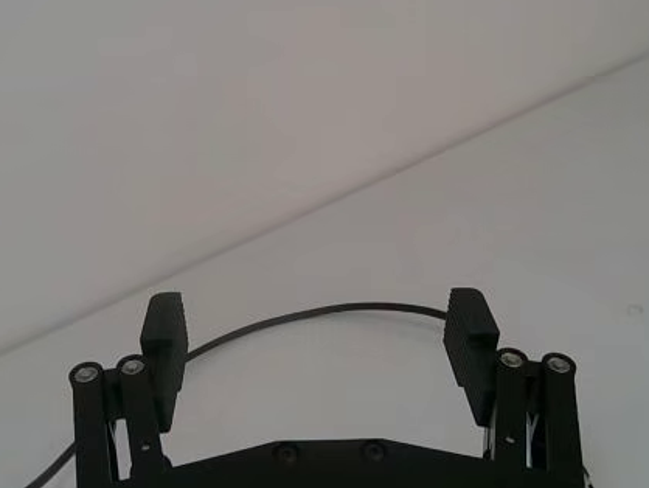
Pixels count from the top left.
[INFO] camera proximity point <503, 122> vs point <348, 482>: Point <348, 482>.
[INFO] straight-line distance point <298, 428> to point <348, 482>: 234 mm.
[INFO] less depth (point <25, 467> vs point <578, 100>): Point <25, 467>.
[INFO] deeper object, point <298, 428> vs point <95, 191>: Point <95, 191>.
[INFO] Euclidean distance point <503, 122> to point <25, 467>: 514 mm.
